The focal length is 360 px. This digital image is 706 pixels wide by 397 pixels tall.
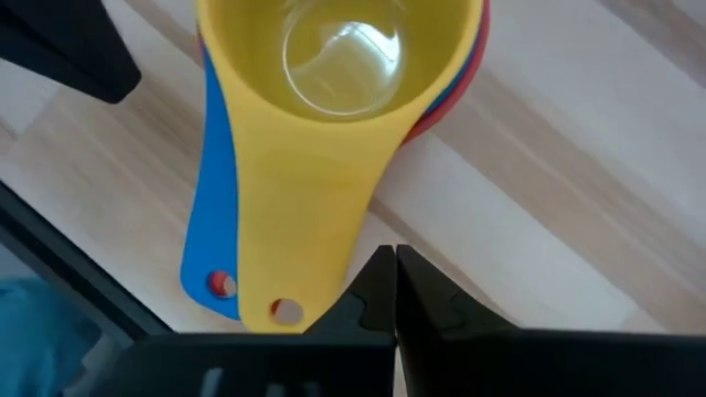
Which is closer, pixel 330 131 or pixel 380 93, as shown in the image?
pixel 330 131

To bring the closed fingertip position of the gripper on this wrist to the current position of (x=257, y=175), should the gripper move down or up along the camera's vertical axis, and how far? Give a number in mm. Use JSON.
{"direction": "up", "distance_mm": 25}

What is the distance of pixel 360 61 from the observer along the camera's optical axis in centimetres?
14.2

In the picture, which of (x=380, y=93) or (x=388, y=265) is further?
(x=380, y=93)

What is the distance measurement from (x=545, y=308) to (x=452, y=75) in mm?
112

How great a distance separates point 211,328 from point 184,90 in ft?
0.349

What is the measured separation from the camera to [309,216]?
0.098 m

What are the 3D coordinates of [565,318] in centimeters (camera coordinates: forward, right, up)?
(15.1, 8.9, -5.1)

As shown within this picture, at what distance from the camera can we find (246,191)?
9.8cm

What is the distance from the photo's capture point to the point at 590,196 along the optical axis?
15.1 centimetres

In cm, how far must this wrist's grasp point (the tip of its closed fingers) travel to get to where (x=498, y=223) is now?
6.6

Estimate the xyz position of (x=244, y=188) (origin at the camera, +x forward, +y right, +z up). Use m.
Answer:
(0.098, -0.031, 0.003)

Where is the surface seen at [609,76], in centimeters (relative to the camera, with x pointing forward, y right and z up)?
(15.0, 10.8, 5.3)

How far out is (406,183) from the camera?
0.502ft

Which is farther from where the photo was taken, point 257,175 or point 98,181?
point 98,181

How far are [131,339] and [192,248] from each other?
0.275 ft

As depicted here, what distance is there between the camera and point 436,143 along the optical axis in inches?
6.01

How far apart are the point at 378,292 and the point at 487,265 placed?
0.094 meters

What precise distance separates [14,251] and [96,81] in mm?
117

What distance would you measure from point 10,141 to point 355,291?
18.6 cm

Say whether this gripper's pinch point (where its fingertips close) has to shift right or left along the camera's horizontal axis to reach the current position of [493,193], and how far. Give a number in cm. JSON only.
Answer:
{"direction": "right", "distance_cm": 4.7}

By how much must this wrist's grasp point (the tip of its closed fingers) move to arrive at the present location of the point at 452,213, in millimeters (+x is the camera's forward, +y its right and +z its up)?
(43, 30, 13)

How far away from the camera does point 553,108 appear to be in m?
0.151

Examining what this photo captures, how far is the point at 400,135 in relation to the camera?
0.095 m

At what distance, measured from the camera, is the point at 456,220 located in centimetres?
15.2
